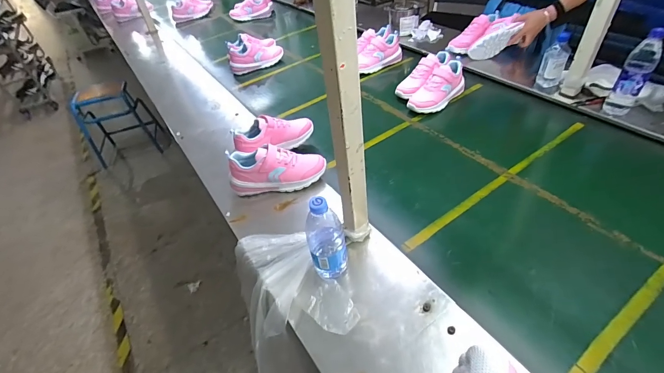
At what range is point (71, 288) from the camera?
1678mm

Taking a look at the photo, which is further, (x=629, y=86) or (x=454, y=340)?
(x=629, y=86)

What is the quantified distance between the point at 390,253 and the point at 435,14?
2296 mm

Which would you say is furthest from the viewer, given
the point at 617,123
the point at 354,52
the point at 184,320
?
the point at 184,320

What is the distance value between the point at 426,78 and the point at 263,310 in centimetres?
94.8

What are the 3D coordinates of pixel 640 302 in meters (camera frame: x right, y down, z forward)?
(0.593, 0.223, 0.643)

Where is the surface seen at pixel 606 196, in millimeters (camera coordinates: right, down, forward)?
(960, 35, 1169)

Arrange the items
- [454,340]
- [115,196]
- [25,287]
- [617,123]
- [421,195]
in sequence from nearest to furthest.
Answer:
[454,340]
[421,195]
[617,123]
[25,287]
[115,196]

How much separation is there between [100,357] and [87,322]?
21.2cm

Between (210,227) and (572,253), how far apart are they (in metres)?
1.67

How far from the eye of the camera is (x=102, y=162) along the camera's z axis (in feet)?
8.03

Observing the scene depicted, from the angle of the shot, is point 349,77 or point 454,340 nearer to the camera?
point 349,77

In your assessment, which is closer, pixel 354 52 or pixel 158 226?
pixel 354 52

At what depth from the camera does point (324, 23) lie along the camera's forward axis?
17.44 inches

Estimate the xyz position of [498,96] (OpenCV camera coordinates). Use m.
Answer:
(0.667, -0.364, 1.345)

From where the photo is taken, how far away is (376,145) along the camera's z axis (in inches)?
41.83

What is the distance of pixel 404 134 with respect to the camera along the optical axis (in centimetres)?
107.8

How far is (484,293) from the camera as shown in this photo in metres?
0.67

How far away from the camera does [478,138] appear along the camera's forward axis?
4.854ft

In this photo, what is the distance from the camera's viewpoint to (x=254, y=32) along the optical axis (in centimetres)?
228.5

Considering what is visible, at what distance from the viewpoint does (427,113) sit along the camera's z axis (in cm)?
115.4

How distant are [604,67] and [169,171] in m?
2.46

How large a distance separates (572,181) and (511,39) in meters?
0.61
